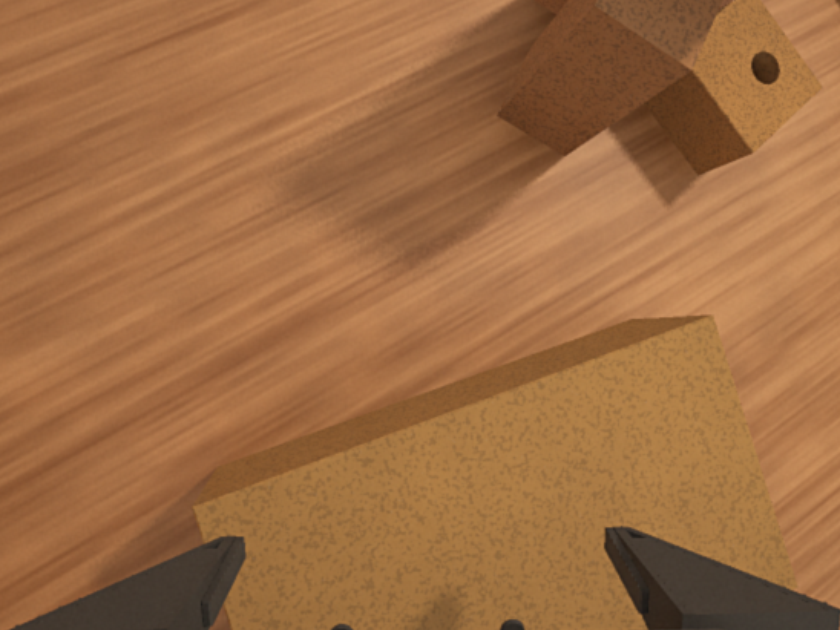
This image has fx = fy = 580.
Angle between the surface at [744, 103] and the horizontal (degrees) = 0
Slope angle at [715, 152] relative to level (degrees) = 90
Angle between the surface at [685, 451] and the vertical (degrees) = 90
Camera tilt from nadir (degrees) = 12
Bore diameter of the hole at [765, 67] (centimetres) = 1.7
